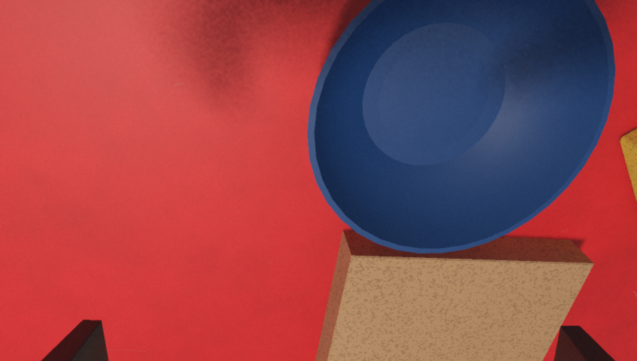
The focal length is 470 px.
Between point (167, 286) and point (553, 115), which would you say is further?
point (167, 286)

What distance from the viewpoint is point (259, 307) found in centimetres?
29.1

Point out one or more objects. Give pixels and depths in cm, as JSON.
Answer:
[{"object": "bowl", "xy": [458, 116], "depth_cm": 24.3}]

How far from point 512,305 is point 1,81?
0.968 ft

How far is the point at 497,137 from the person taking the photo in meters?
0.248

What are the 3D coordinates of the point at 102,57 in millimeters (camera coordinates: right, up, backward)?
(-95, 54, -208)

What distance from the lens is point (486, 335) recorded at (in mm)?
297

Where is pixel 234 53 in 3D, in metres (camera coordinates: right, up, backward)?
(-0.038, 0.058, -0.215)

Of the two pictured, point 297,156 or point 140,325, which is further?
point 140,325

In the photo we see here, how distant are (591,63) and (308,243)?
0.167 m

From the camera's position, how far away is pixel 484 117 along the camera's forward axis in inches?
9.67

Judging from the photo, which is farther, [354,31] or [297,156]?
[297,156]

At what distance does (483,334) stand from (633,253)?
12.0 centimetres

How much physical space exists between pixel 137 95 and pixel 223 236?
89 mm

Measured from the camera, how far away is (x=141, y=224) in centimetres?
25.1

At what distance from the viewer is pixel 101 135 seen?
0.224 metres

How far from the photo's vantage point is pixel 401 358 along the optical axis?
296 mm

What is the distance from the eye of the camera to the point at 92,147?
227mm
